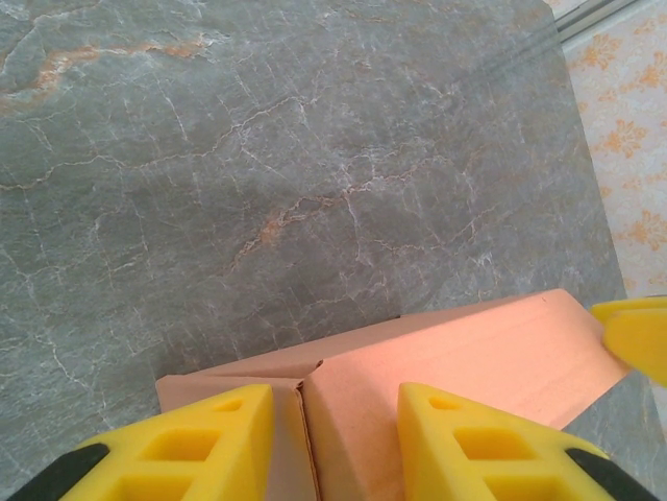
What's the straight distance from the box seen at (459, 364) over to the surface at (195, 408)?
0.074 m.

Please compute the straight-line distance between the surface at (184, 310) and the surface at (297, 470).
0.106 m.

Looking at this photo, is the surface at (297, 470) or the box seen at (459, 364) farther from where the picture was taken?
The box seen at (459, 364).

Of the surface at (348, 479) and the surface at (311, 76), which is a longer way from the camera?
The surface at (311, 76).

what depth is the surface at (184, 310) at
0.178 m.

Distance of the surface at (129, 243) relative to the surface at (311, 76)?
0.156 m.

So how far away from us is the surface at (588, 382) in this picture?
0.148 m.

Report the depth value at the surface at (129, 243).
0.170 m.

